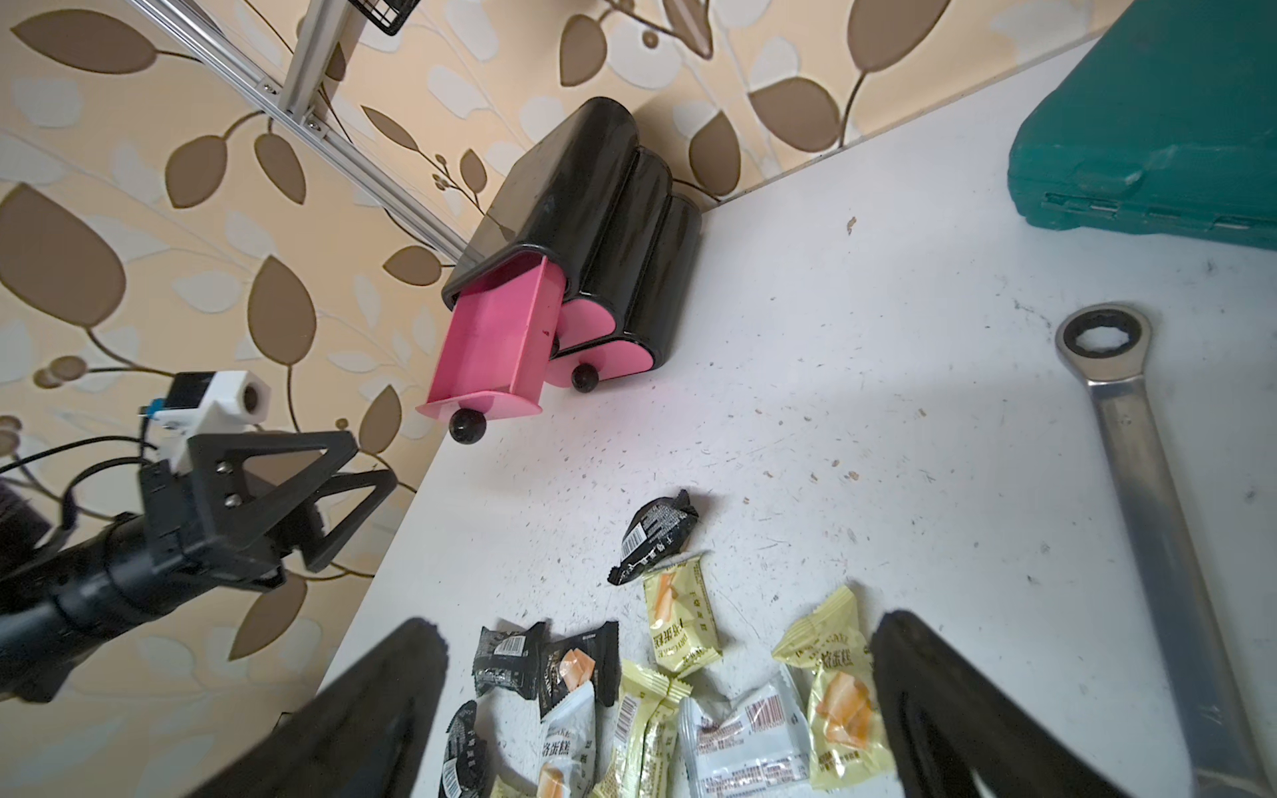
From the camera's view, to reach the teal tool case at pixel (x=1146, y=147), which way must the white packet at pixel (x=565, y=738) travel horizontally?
Right.
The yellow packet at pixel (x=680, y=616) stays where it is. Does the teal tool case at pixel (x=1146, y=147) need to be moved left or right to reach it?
Left.
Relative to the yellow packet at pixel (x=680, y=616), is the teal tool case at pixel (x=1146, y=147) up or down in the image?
Up.
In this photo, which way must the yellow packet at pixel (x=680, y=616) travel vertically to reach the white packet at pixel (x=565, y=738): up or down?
Down.
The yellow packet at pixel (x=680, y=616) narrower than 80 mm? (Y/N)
Y.
